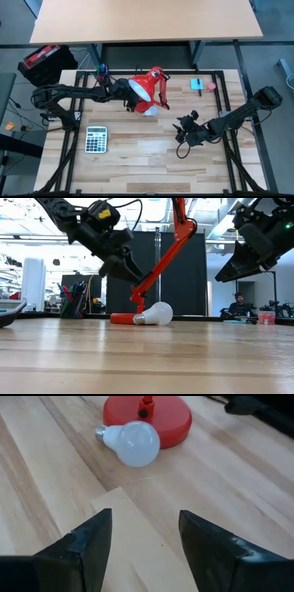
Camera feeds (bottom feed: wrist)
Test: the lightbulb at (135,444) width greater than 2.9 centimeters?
Yes.
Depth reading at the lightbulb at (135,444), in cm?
The camera is 23.5 centimeters from the lightbulb at (135,444).
